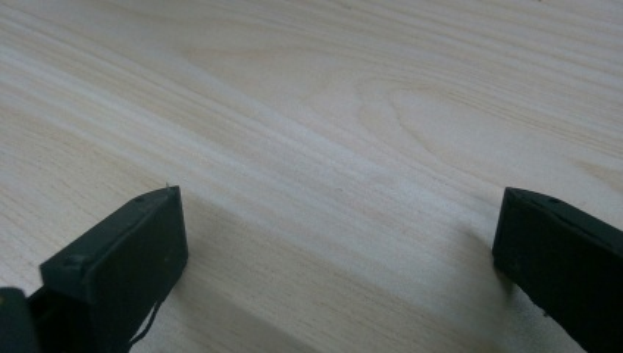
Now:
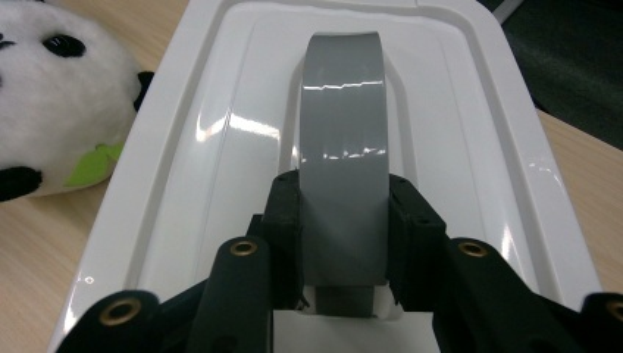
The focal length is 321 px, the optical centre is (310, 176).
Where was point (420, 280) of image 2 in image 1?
on the gripper
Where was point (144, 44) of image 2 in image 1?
out of view
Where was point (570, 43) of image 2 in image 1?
out of view
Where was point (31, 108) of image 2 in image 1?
out of view
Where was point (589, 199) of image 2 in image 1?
out of view
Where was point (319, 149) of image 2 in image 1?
out of view
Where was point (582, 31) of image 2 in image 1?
out of view
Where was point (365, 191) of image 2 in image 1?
out of view
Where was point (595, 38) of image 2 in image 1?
out of view
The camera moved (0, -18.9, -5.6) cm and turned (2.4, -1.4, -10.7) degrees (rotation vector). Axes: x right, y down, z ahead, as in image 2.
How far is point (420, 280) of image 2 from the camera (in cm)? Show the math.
In image 1: it moves with the camera, so can't triangulate
Depth by eye ~ 7.9 cm
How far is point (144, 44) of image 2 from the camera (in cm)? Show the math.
In image 1: out of view, so can't triangulate
Depth by eye ~ 33.9 cm
